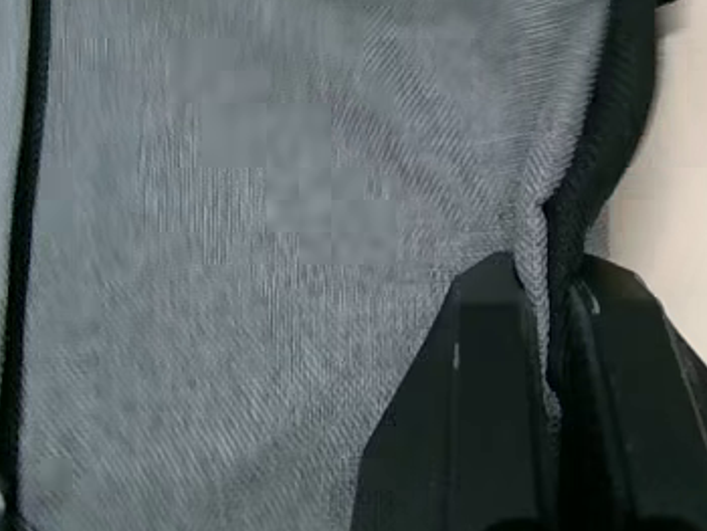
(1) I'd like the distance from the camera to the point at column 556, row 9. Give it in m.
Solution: 0.103m
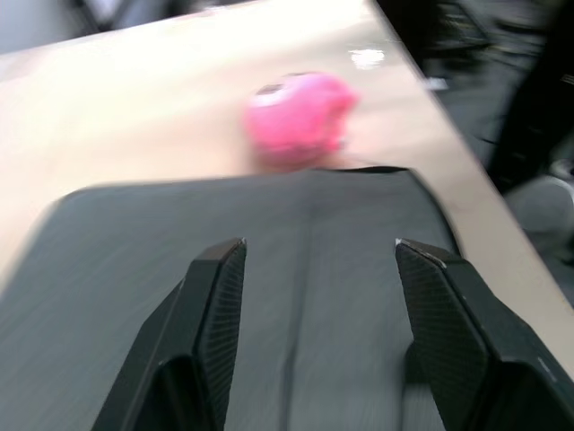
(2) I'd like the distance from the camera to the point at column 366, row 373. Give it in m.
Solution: 0.160m
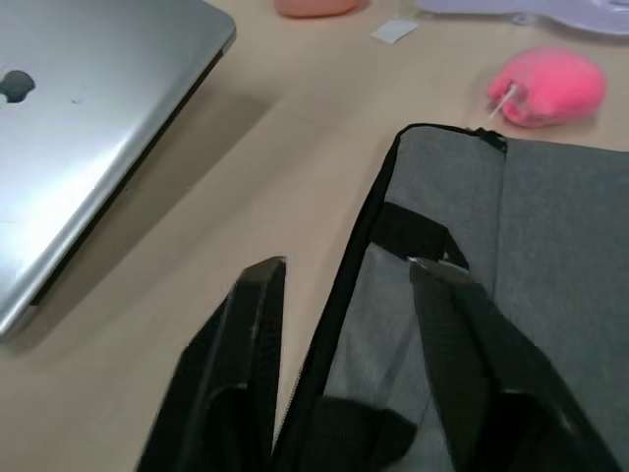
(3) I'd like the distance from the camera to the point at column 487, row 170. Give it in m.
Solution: 0.274m
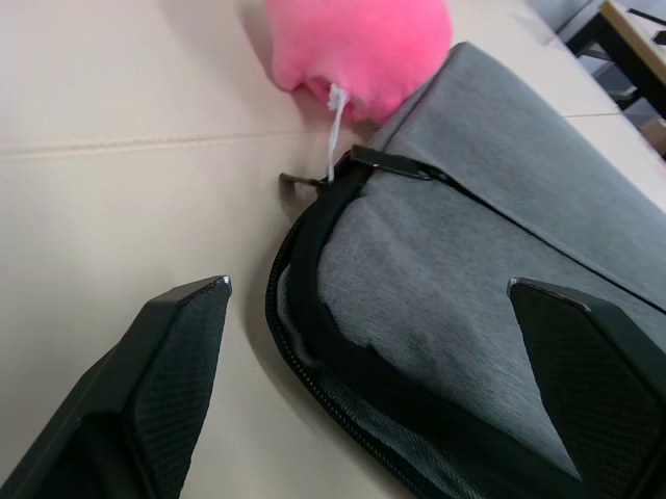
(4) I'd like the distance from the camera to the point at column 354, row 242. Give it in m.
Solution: 0.134m
